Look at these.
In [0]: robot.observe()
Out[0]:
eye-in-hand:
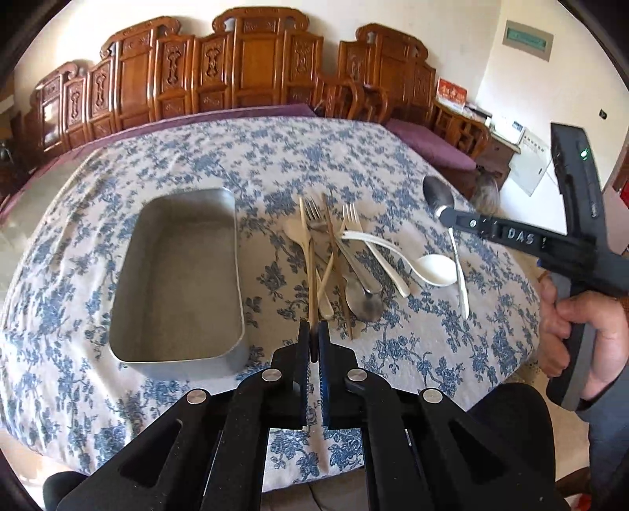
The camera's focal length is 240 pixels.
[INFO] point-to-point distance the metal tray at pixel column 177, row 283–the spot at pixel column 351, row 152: 464 mm
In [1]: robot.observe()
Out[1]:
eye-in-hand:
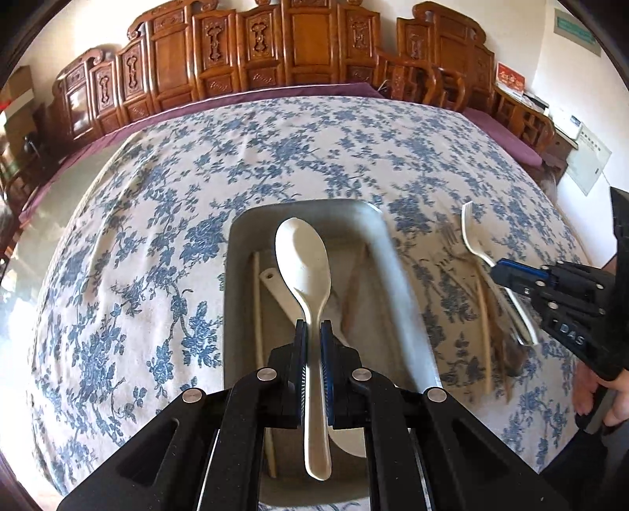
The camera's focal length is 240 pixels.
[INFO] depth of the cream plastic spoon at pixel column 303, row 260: 127 mm
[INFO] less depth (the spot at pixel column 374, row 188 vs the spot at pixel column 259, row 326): the spot at pixel column 259, row 326
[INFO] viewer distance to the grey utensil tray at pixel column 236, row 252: 180 mm
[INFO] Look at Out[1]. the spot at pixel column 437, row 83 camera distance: 528 mm
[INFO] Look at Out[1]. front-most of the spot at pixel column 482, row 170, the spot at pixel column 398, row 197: the spot at pixel column 398, row 197
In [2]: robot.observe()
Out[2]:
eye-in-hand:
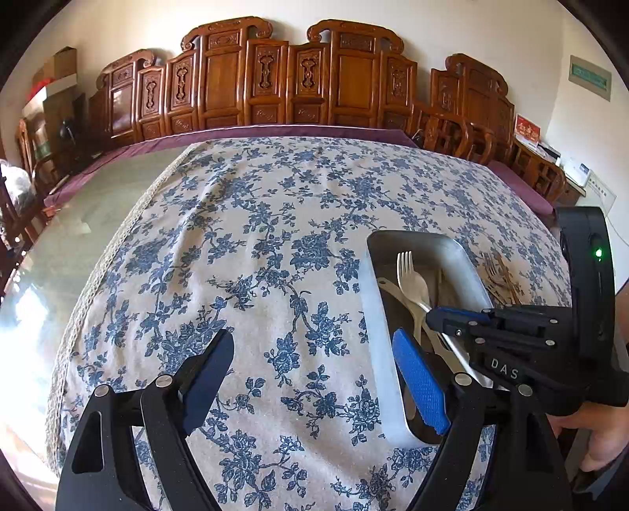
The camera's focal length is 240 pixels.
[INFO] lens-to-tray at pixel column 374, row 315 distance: 202 mm
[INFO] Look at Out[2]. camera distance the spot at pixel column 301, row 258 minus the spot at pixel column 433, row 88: -691 mm
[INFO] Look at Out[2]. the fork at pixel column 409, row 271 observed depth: 239 mm
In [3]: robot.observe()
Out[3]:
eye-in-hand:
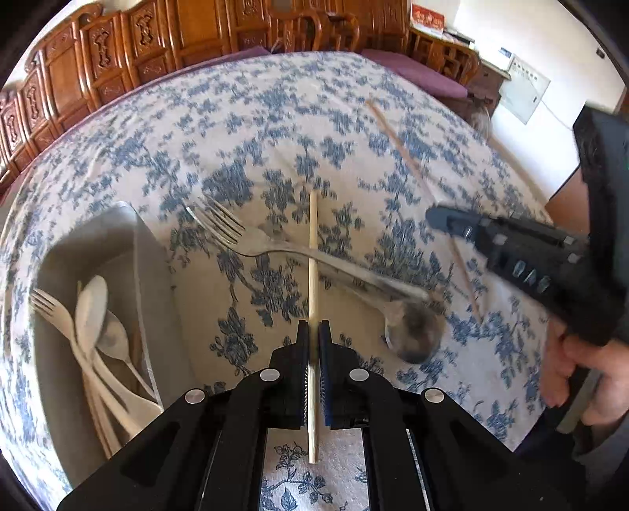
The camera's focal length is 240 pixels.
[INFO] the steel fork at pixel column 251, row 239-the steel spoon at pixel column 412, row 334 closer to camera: the steel spoon
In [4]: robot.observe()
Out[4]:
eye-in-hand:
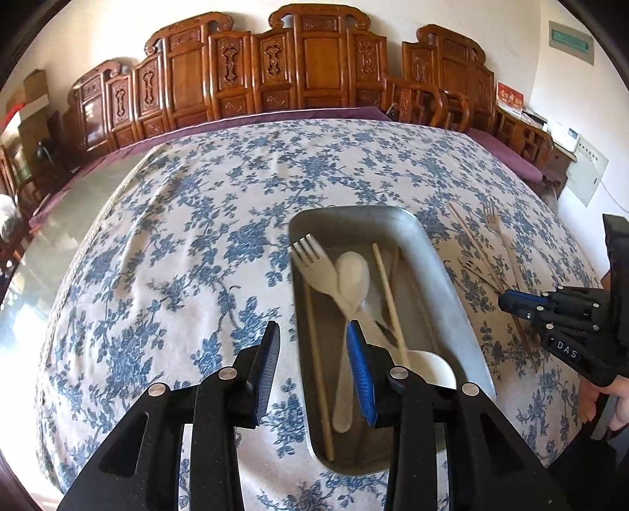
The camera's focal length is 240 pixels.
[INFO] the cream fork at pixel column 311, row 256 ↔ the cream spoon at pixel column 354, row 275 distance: 40 mm
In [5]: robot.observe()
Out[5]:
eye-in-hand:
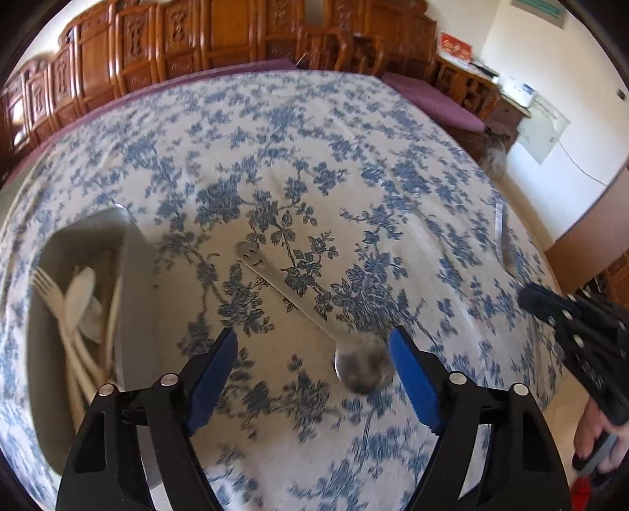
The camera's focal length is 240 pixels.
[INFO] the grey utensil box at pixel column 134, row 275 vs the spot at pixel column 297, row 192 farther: the spot at pixel column 297, row 192
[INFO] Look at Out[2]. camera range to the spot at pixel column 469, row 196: 457 mm
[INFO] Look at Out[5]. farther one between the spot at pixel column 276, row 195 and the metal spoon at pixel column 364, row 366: the spot at pixel column 276, row 195
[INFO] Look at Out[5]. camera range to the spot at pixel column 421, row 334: 180 mm
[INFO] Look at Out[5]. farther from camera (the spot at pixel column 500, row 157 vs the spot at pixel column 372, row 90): the spot at pixel column 500, row 157
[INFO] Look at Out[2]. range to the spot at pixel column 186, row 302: 236 mm
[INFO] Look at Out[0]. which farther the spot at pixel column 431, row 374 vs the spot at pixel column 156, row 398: the spot at pixel column 431, row 374
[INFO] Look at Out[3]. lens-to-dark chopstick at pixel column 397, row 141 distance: 259 mm
